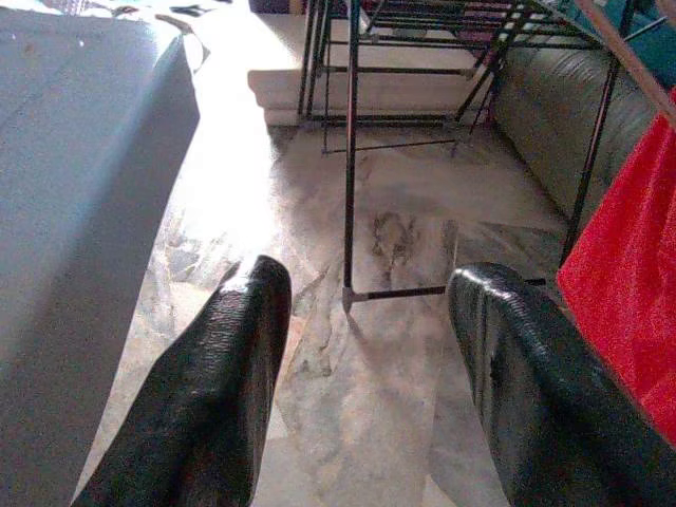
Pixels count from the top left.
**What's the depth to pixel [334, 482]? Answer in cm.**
72.3

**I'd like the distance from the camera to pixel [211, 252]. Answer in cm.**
105.0

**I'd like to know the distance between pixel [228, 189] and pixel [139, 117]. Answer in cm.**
110.5

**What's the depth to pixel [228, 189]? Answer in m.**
1.232

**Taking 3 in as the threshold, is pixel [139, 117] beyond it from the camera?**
Yep.

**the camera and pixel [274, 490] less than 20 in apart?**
Nope.

